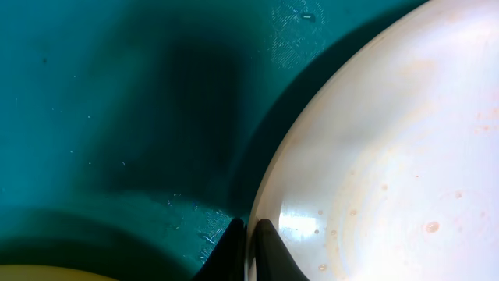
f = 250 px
**relative position of the white plate at [390, 156] wrt fingertips in gripper coords
Give it in millimeters.**
55 millimeters right, 23 millimeters up and 15 millimeters forward

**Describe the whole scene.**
A pale, round, plate-like dish with small specks fills the right side of the view, with dark gripper tips at its edge near the bottom. The surface behind it is dark teal with scattered specks and soft shadows. A yellowish object with a curved edge shows in the bottom left corner.

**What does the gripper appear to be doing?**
It seems to be gripping, or about to grip, the rim of a pale round dish.

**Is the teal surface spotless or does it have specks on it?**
It has small specks and bits scattered on it.

